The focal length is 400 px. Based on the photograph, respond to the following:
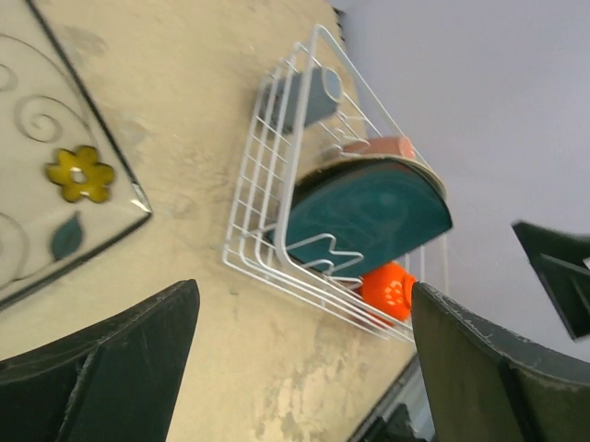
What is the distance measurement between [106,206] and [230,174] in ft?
0.531

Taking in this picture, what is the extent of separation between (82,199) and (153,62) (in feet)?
0.572

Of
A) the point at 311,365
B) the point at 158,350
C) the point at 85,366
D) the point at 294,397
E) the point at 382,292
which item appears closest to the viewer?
the point at 85,366

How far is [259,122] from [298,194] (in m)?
0.162

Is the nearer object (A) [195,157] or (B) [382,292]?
(A) [195,157]

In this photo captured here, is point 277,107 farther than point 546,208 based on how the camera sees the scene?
No

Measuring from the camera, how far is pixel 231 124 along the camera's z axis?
488 millimetres

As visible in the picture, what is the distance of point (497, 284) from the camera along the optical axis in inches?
28.89

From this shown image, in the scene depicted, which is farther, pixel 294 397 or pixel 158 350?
pixel 294 397

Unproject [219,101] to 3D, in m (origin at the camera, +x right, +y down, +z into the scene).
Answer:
(-0.089, -0.142, 0.481)

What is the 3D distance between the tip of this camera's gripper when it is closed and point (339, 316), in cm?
45.0

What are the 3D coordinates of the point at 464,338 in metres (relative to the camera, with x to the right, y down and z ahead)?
(0.040, 0.027, 0.090)

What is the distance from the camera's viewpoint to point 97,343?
0.294ft

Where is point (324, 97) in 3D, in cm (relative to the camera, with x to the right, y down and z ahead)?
(3.4, -14.4, 46.1)

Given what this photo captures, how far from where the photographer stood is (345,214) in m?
0.435

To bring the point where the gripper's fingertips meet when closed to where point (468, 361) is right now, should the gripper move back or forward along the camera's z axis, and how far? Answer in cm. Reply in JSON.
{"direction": "back", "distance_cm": 6.1}

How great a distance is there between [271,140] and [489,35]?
462mm

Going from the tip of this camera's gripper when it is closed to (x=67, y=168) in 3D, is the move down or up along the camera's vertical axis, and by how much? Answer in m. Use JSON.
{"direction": "up", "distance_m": 0.067}

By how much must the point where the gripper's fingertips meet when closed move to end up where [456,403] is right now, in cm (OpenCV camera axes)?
(3.7, 2.0, -5.3)

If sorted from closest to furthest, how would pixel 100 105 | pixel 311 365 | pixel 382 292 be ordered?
pixel 100 105 → pixel 311 365 → pixel 382 292

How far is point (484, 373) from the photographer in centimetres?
7.9

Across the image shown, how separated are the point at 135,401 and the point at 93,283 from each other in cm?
26.0

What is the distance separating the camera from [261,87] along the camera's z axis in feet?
1.793

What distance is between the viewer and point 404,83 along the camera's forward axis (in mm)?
787

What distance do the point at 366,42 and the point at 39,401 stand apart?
87.8cm

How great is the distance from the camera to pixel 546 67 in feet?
2.092

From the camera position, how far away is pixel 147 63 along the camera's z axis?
411mm
